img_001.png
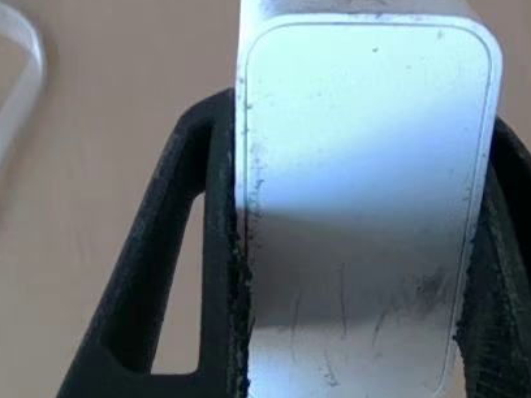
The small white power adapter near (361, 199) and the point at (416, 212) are 7 mm apart.
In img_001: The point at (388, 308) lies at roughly 109 mm from the camera.
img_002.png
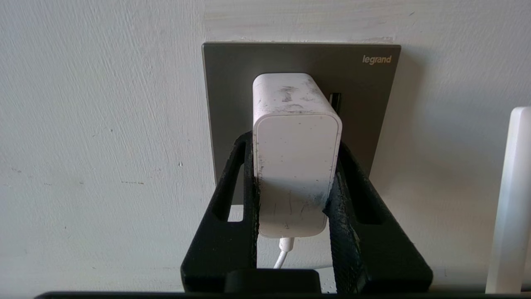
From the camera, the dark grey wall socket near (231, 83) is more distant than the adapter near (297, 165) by 26 mm.
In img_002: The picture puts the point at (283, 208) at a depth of 109 mm.
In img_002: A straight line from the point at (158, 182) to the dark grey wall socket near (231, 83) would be 78 mm long.
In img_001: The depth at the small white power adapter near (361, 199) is 100 mm.
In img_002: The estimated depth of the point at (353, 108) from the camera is 134 mm.
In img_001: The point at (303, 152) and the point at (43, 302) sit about 201 mm from each other.
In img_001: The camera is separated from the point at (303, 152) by 98 mm.
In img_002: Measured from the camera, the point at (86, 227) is 175 mm away.
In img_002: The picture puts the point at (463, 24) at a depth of 126 mm.
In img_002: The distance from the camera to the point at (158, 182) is 159 mm.
